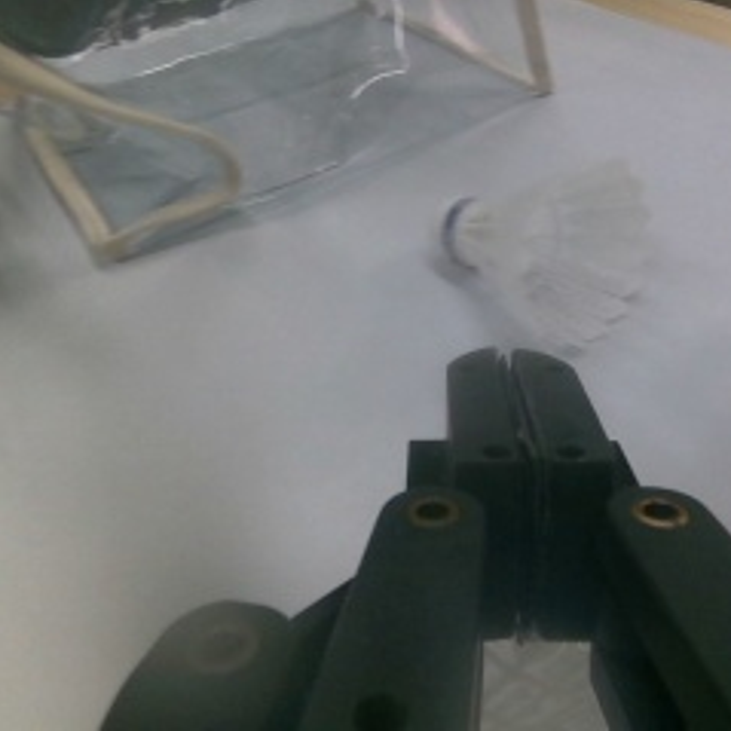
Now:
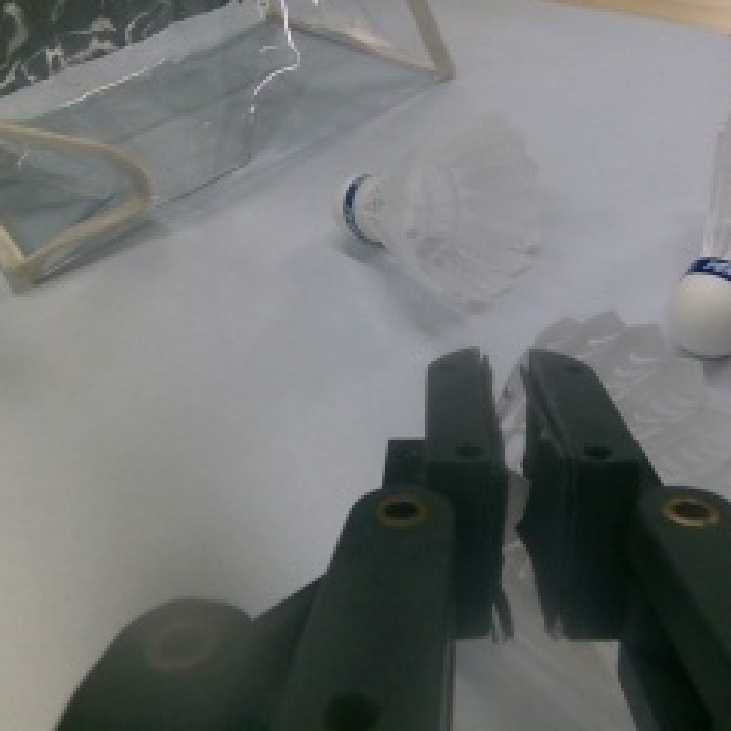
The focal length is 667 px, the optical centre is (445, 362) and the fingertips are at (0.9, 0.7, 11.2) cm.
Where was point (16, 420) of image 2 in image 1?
[96, 405]
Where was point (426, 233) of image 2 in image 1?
[524, 266]
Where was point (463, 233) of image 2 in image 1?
[560, 270]
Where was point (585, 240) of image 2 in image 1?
[686, 293]
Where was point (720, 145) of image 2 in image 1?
out of view
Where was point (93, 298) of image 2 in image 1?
[176, 284]
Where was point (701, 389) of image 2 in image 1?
out of view
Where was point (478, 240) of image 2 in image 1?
[576, 279]
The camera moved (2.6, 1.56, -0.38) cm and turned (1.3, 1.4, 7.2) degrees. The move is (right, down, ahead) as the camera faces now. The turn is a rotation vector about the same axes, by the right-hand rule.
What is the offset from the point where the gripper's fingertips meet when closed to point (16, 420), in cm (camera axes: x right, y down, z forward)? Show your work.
In image 1: (96, 405)
Lens distortion: small
With the camera's turn undone = (96, 405) rotated by (-1.3, -1.4, -7.2) degrees = (83, 466)
Shift in x = 83 − 16 = 67 px
Pixels from centre = 83 − 445 = -362 px
Depth = (focal length × move right − pixels from centre × move ahead) / shift = (667 × 2.6 − (-362) × (-0.38)) / 67 = (1734.2 − 137.56) / 67 = 1596.64 / 67 = 23.8 cm
Right of the camera ≈ -15.5 cm
Down from the camera ≈ 2.1 cm
Offset = (right, down, depth) − fingertips = (-15.5, 2.1, 23.8) − (0.9, 0.7, 11.2) = (-16.4, 1.4, 12.6) cm
If I closed now, would that point be between the fingertips? no
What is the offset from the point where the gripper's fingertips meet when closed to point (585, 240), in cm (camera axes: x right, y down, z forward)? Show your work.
In image 1: (686, 293)
Lens distortion: small
With the camera's turn undone = (686, 293) rotated by (-1.3, -1.4, -7.2) degrees = (658, 280)
Shift in x = 658 − 585 = 73 px
Pixels from centre = 658 − 445 = 213 px
Depth = (focal length × move right − pixels from centre × move ahead) / shift = (667 × 2.6 − 213 × (-0.38)) / 73 = (1734.2 − (-80.94)) / 73 = 1815.14 / 73 = 24.9 cm
Right of the camera = (x − centre x) × depth / focal length = (585 − 445) × 24.9 / 667 = 5.2 cm
Down from the camera = (y − centre y) × depth / focal length = (240 − 362) × 24.9 / 667 = -4.6 cm
Offset = (right, down, depth) − fingertips = (5.2, -4.6, 24.9) − (0.9, 0.7, 11.2) = (4.3, -5.3, 13.7) cm
If I closed now, would that point be between the fingertips? no
